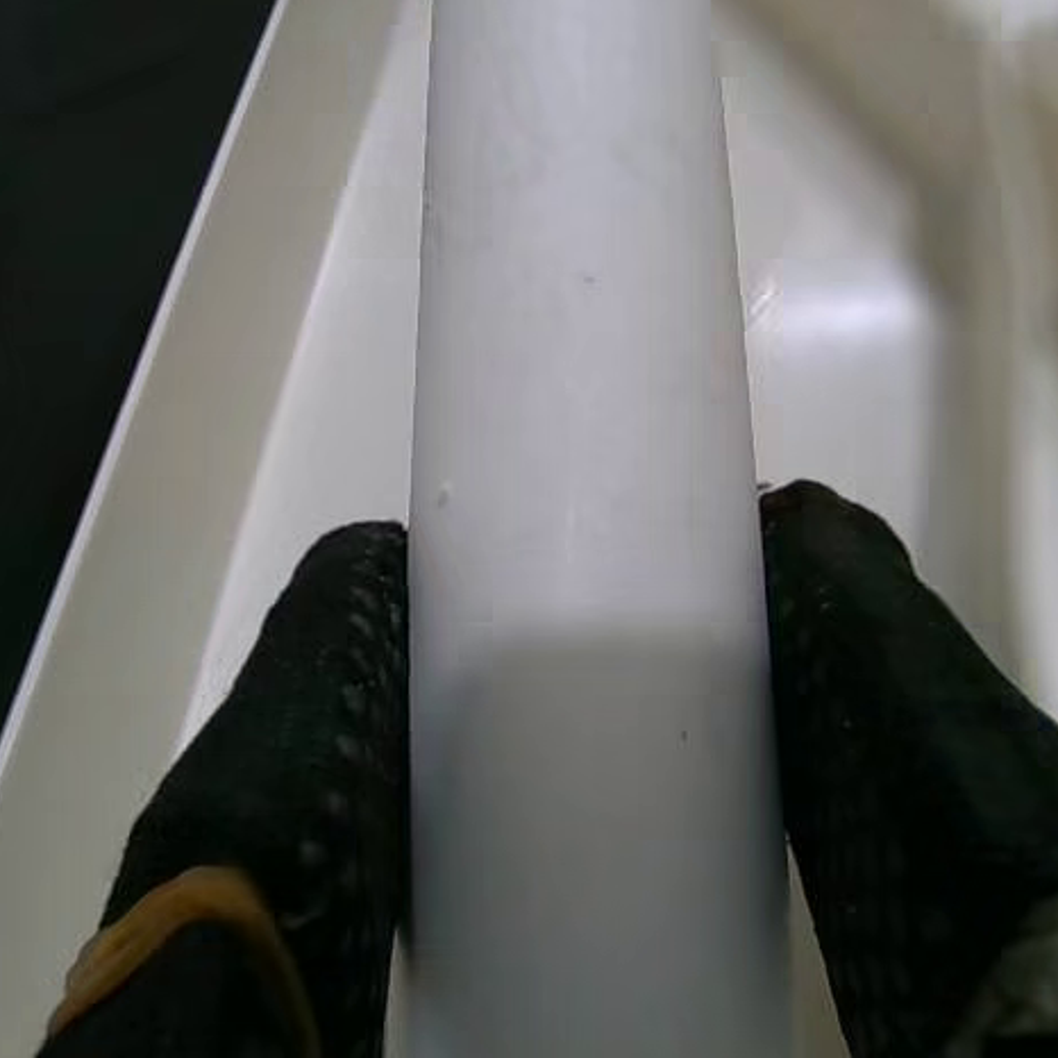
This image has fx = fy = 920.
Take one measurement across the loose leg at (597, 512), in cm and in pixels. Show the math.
Actual size ≈ 3.2 cm
Opposite edges: (409, 513), (757, 512)
Size in pixels = √((757 − 409)² + (513 − 512)²) = 348 px
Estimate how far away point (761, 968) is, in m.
0.07
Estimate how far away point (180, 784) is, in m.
0.06
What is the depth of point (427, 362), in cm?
9.1
